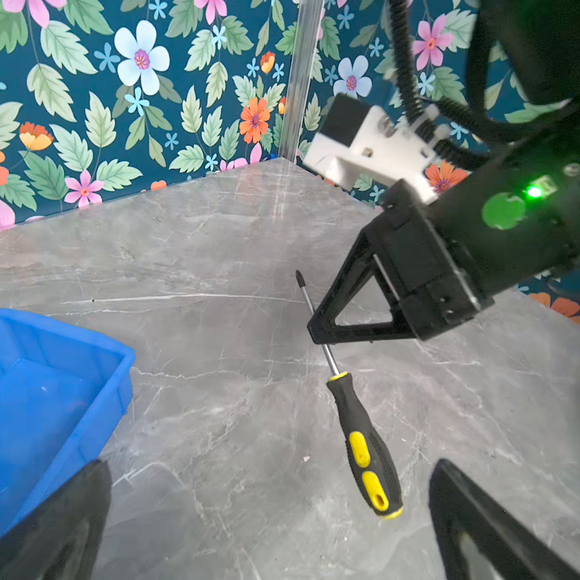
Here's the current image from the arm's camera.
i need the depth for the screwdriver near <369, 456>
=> 0.195 m.
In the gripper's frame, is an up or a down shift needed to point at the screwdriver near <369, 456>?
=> Down.
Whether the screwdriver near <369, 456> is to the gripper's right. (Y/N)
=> Y.
